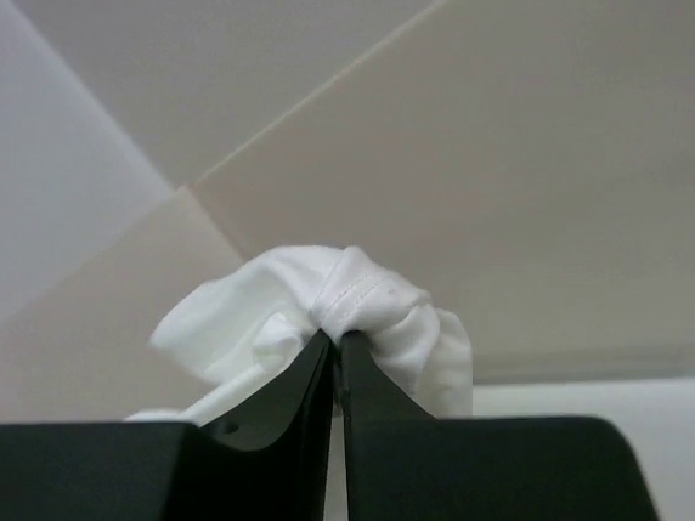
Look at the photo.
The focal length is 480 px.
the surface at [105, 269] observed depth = 81.7 centimeters.
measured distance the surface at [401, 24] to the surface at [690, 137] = 31.2 centimeters.
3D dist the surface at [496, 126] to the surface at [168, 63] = 52.0 centimeters.
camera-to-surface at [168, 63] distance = 75.1 centimeters.
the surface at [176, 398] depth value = 85.5 centimeters.
